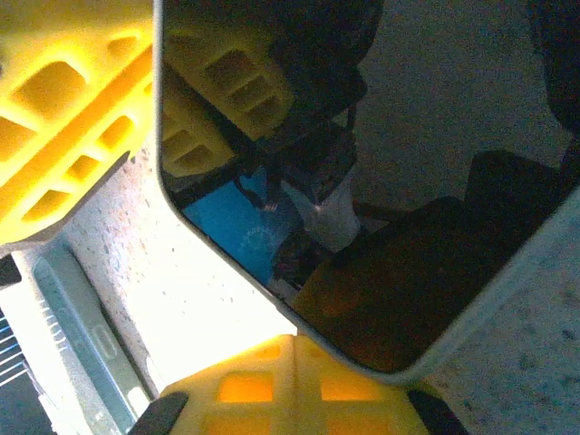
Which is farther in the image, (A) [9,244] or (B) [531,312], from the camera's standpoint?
(A) [9,244]

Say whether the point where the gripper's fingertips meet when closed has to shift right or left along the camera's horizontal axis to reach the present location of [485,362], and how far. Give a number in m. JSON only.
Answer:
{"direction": "right", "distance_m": 0.033}

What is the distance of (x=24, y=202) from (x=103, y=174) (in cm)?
2.3

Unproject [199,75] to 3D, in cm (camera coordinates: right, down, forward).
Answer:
(-1.7, -2.7, 6.6)

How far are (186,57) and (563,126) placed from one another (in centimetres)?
6.0

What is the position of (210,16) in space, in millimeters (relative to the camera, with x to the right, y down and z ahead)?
(-14, -37, 63)

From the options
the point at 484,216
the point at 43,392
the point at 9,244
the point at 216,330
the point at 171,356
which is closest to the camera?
the point at 484,216

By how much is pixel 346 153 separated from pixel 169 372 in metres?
0.146

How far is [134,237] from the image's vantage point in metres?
0.133

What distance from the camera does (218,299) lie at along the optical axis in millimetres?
110

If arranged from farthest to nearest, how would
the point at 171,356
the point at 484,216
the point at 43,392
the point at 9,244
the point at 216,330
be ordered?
the point at 43,392, the point at 171,356, the point at 216,330, the point at 9,244, the point at 484,216

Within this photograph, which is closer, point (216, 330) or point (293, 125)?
point (293, 125)

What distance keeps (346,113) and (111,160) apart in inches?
2.47

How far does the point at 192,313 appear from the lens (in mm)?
126

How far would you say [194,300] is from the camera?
12.1 cm

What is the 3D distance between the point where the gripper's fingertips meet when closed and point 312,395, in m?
0.031

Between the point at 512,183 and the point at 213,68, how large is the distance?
0.174 ft

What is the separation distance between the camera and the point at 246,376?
7.2 centimetres

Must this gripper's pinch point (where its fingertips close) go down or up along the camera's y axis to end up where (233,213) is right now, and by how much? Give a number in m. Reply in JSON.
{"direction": "up", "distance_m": 0.036}

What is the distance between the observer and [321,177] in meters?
0.067

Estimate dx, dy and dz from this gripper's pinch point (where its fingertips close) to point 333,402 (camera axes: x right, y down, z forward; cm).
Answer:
(0.6, -0.4, -3.3)

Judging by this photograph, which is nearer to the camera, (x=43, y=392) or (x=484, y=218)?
(x=484, y=218)

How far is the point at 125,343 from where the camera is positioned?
189 mm

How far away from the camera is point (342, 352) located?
0.217ft

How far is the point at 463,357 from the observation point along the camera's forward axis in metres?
0.064

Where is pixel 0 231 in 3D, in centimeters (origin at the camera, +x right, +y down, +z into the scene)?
(-6.1, 0.2, 7.3)
